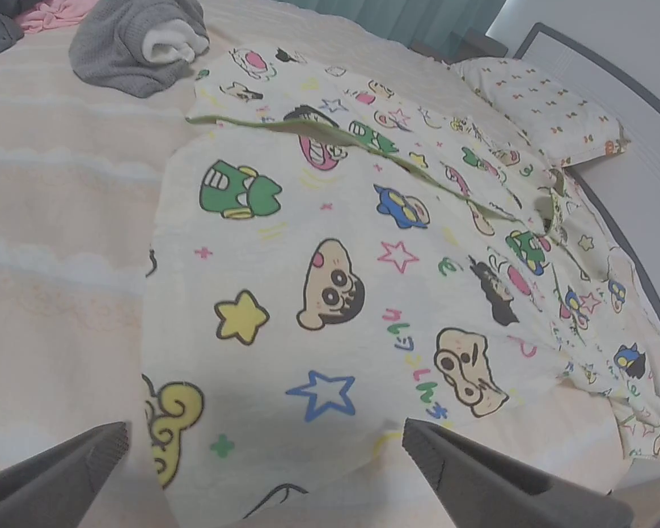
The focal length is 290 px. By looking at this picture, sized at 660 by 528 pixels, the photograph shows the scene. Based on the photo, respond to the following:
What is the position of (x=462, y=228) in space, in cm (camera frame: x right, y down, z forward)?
(11.3, -3.0, 24.5)

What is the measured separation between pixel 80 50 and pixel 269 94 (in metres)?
0.19

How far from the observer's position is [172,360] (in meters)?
0.10

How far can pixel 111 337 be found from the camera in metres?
0.09

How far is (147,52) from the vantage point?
193mm

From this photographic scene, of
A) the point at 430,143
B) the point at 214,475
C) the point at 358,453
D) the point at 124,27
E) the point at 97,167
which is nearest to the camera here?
the point at 214,475

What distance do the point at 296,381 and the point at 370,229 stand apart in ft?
0.35

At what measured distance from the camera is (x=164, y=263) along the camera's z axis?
0.12 m

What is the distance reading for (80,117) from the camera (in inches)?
6.23

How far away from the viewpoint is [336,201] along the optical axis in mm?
188

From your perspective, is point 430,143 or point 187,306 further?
point 430,143

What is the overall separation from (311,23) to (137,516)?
0.98 metres

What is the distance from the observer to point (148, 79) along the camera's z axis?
20.5 centimetres

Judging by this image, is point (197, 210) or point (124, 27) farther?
point (124, 27)

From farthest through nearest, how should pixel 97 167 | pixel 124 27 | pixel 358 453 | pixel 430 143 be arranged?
pixel 430 143 → pixel 124 27 → pixel 97 167 → pixel 358 453

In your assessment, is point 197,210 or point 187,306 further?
point 197,210

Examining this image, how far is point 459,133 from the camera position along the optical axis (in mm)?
436

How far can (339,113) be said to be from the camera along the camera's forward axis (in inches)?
10.42

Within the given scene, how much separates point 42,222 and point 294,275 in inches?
5.30

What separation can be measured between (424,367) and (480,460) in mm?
76

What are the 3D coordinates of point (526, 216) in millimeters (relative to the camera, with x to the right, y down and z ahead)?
(245, -60, 341)

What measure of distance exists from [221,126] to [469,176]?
0.887ft

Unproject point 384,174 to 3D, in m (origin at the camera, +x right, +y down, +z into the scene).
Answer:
(0.043, -0.069, 0.229)
